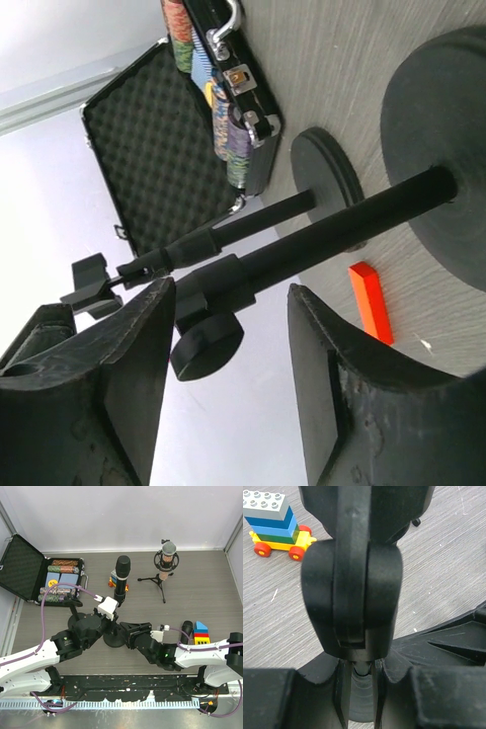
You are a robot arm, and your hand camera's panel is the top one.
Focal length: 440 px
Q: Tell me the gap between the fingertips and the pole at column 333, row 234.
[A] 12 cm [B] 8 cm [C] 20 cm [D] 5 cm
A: D
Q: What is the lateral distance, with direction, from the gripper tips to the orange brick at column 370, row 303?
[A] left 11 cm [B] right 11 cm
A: B
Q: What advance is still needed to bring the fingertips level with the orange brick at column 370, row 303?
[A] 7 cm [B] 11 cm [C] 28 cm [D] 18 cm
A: B
